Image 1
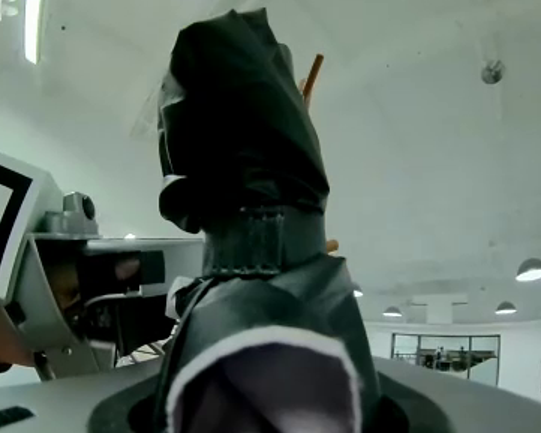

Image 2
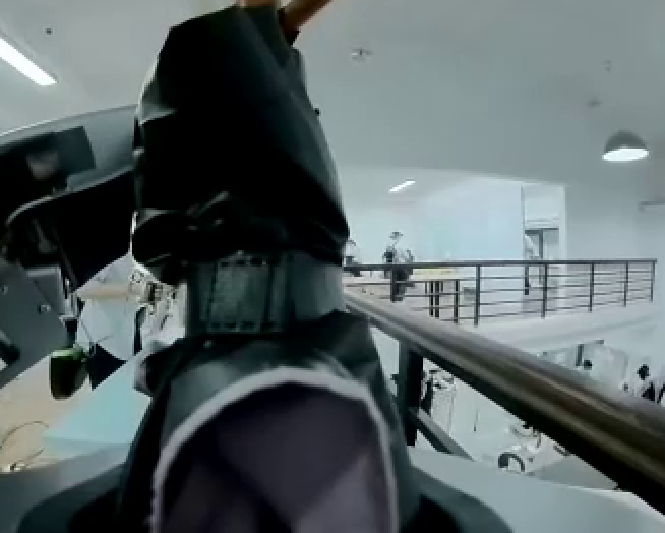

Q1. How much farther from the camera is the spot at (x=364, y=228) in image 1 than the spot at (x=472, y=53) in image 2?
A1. 1.10 m

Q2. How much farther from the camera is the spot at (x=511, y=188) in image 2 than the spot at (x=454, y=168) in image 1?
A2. 2.68 m

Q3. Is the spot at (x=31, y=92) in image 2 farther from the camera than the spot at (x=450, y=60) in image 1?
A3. yes

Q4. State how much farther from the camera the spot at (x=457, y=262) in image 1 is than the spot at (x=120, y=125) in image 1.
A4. 1.04 m

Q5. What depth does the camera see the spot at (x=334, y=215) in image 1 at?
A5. 3.96 m

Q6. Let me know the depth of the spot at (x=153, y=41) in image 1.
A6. 1.93 m

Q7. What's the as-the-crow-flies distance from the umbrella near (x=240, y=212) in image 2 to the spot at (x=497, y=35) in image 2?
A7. 3.91 m

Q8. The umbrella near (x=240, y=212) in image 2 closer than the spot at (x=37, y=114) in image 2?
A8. yes

